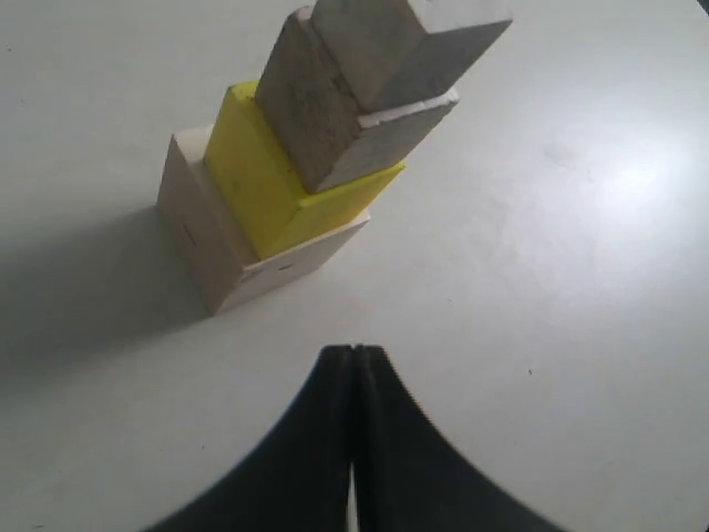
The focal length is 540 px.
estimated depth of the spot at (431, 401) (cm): 36
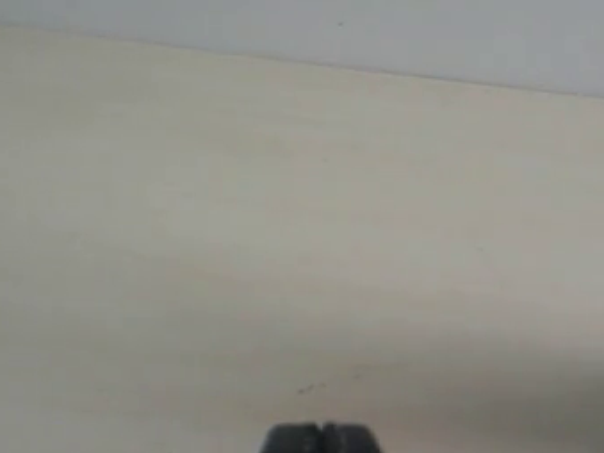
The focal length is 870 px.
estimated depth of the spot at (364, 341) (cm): 40
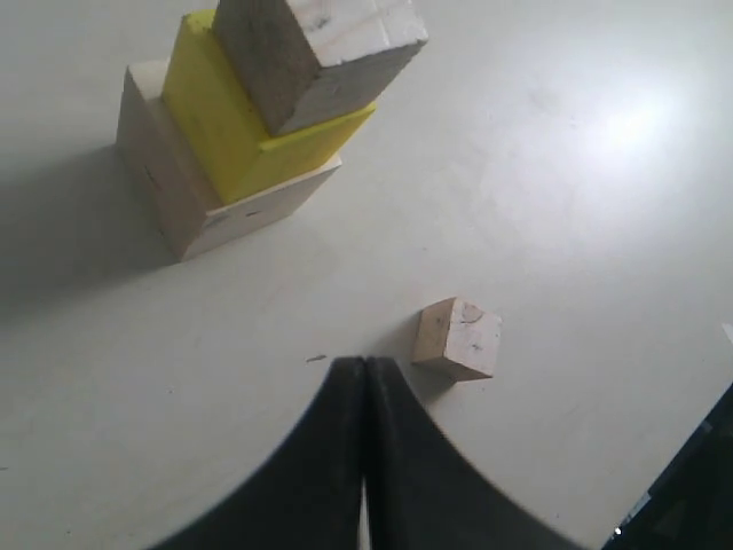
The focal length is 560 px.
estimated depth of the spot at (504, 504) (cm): 7
